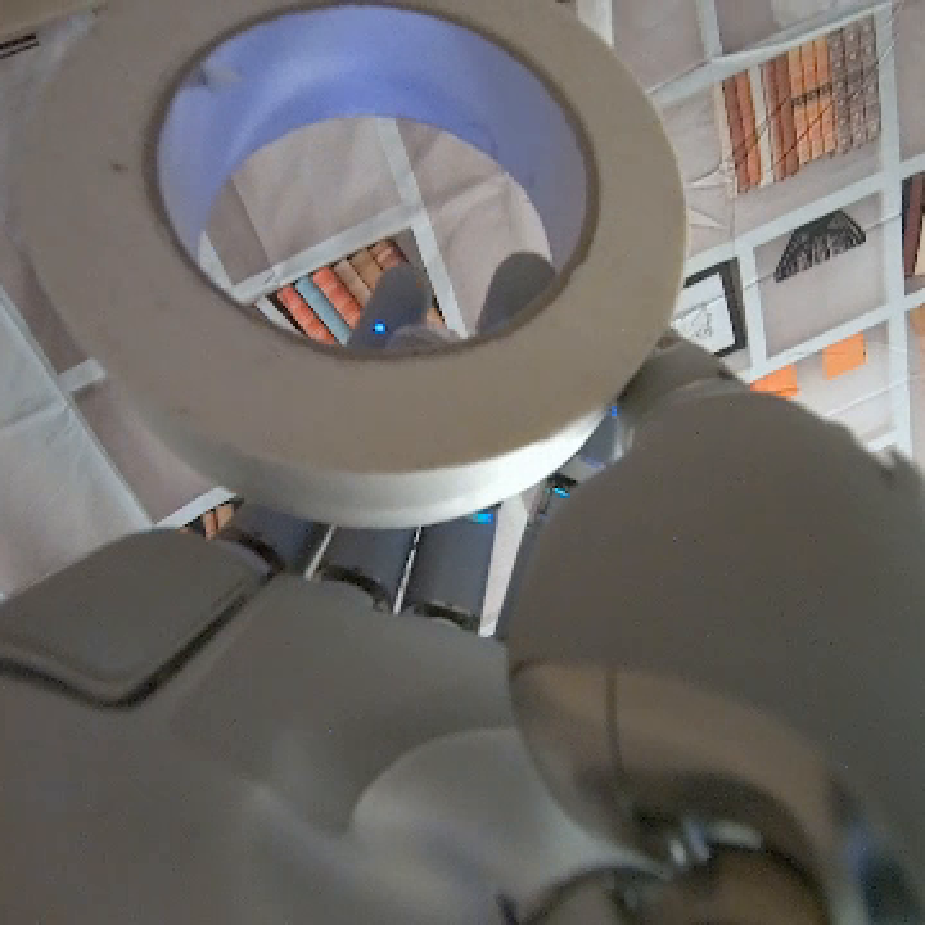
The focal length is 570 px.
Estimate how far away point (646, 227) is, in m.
0.101
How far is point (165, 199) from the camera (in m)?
0.088
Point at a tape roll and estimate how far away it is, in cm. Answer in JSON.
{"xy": [363, 438], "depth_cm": 7.9}
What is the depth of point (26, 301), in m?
0.504
